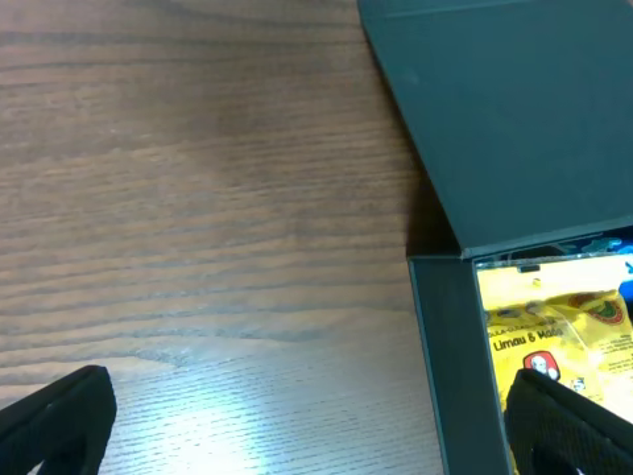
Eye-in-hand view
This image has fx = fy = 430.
The yellow packet at (x=567, y=335) — depth? I need it in cm. 22.8
Does the yellow packet at (x=567, y=335) sit on the left-hand side of the gripper in this picture? Return a boolean. False
